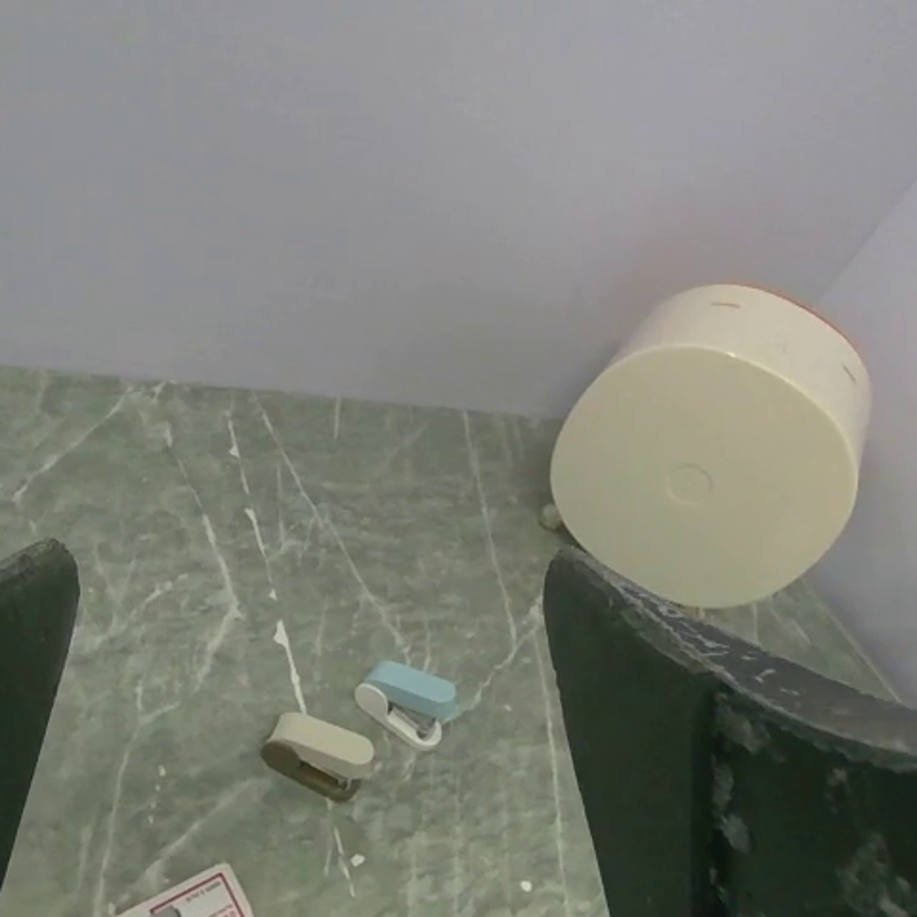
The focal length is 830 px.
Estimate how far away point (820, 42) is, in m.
0.708
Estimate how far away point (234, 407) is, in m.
0.777
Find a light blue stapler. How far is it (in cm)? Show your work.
Pixel: (405, 698)
Opposite edges: (365, 679), (444, 721)
Apparent span = sqrt((444 - 365)^2 + (721 - 679)^2) = 89 px
Actual span: about 5.9 cm
Distance from the camera = focal length * actual span / apparent span = 830 * 5.9 / 89 = 55.0 cm
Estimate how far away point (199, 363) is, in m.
0.776
